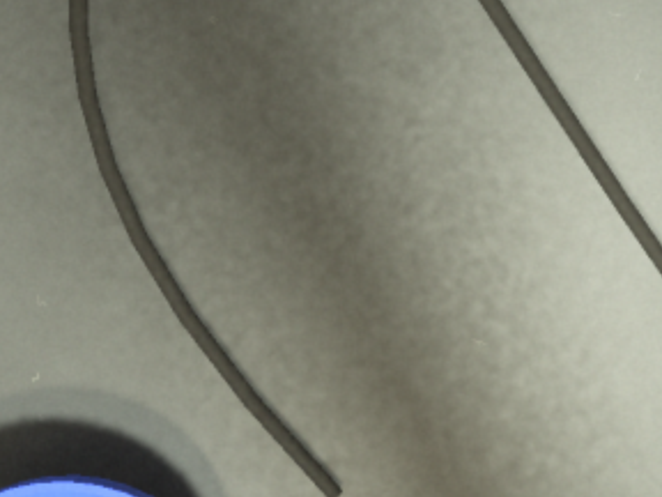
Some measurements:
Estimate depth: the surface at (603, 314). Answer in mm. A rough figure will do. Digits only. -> 414
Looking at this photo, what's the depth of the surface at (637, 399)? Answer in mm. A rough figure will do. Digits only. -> 422
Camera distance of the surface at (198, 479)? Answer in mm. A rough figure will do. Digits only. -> 435
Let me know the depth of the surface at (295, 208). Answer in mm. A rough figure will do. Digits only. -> 408
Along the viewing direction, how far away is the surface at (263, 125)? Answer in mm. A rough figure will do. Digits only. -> 401
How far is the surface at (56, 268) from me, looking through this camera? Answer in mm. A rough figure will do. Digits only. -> 416
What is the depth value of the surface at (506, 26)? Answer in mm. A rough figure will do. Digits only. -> 385
